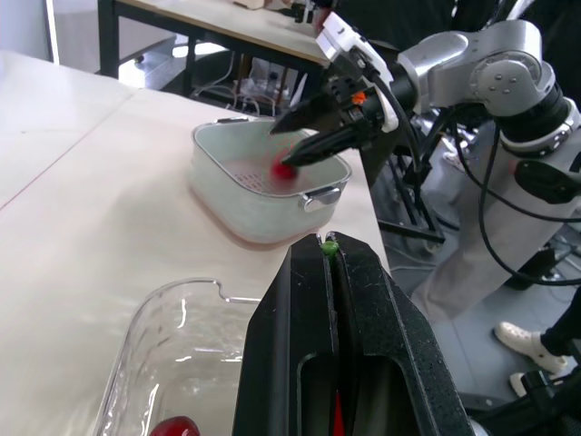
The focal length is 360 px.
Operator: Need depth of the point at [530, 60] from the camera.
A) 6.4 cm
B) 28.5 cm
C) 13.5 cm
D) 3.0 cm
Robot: B
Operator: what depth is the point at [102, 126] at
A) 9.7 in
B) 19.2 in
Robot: B
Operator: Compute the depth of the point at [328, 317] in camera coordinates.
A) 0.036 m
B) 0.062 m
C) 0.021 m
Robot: B
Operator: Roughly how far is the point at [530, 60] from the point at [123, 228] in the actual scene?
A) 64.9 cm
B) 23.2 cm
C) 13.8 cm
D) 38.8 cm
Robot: D
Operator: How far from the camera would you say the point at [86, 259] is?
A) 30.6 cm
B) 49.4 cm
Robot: A
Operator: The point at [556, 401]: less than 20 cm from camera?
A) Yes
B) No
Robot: B
